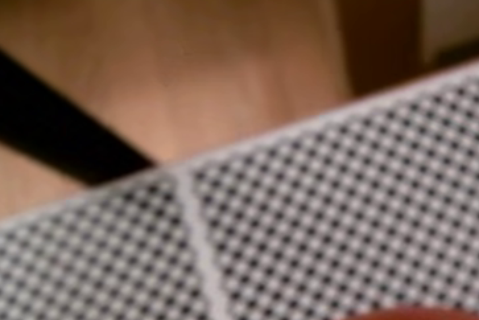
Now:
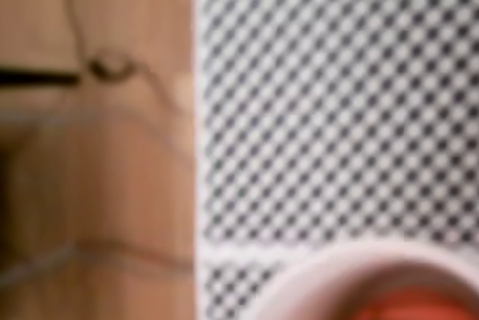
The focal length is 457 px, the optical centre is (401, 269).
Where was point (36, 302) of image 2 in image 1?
out of view
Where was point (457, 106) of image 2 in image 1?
out of view
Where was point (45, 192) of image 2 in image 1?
out of view
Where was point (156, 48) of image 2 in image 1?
out of view
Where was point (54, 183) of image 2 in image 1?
out of view
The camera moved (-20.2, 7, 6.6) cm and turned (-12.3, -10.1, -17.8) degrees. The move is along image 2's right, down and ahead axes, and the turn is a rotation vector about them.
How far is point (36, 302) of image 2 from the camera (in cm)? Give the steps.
Match in image 1: out of view, so can't triangulate
Depth by eye ≈ 88.3 cm
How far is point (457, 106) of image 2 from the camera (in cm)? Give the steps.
Match in image 1: out of view, so can't triangulate
Depth by eye ≈ 20.1 cm
